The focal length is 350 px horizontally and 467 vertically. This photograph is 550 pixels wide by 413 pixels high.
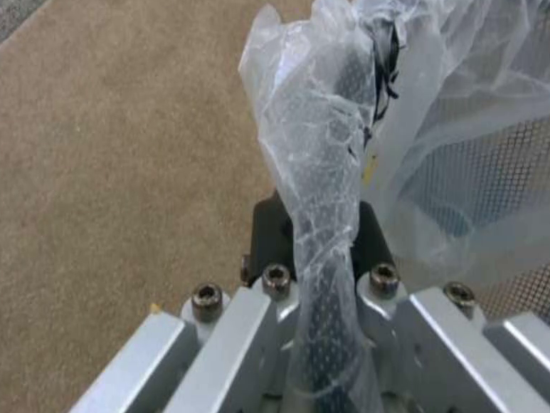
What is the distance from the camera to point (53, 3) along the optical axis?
530 millimetres

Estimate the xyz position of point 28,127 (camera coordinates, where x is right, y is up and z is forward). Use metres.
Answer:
(-0.310, 0.074, 0.433)

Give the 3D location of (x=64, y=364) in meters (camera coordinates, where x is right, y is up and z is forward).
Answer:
(-0.206, -0.116, 0.340)

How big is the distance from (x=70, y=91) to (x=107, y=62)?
0.214ft

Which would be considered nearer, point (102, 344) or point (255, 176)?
point (102, 344)

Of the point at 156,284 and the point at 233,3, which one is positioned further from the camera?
the point at 233,3

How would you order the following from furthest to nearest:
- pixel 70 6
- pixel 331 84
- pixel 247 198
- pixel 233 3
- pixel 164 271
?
pixel 233 3, pixel 70 6, pixel 247 198, pixel 164 271, pixel 331 84

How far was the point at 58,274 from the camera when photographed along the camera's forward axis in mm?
373

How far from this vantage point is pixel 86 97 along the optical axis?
1.553 feet

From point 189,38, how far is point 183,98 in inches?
4.18

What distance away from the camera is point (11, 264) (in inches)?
14.36

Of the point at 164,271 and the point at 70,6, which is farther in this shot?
the point at 70,6

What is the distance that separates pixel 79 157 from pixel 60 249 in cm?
9.8

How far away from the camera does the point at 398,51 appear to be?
133mm

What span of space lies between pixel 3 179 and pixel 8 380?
17.6 centimetres

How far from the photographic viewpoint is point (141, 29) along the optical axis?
1.817 ft

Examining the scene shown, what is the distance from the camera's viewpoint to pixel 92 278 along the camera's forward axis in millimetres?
381

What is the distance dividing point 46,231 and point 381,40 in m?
0.40

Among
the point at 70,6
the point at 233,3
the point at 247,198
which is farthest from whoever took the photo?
the point at 233,3

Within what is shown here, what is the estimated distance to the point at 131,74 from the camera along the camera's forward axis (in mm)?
511

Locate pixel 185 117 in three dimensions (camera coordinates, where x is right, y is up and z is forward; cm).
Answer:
(-12.9, 9.7, 50.2)

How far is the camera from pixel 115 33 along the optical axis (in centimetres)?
53.5

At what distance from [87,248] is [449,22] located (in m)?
0.39
